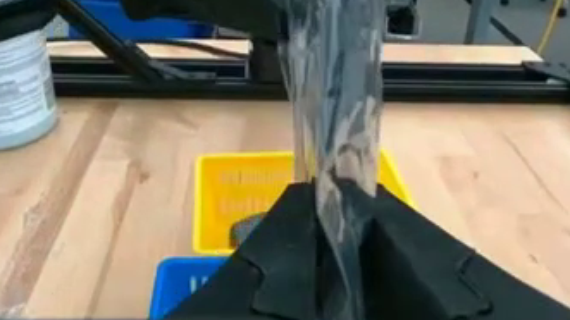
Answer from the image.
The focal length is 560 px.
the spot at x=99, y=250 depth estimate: 425 millimeters
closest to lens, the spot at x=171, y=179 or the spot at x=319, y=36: the spot at x=319, y=36
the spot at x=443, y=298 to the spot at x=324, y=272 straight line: 26 millimeters
